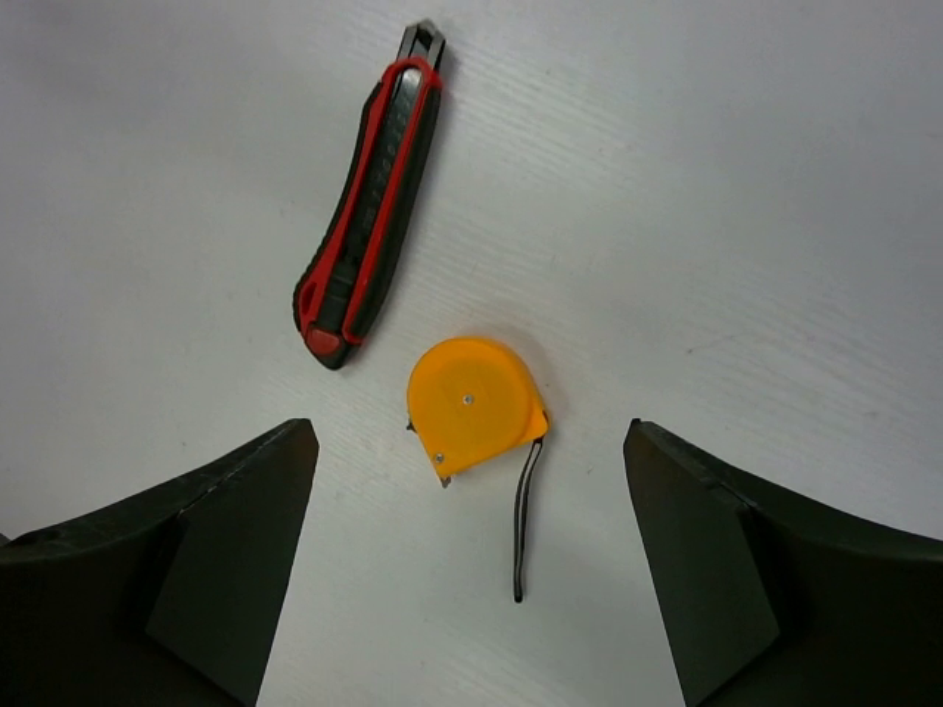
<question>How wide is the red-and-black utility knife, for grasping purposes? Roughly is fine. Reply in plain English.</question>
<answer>Probably around 3 cm.</answer>
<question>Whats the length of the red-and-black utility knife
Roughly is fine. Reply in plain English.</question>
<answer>Approximately 15 cm.</answer>
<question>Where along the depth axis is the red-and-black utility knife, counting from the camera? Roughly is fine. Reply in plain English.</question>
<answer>Depth: 26 cm.</answer>
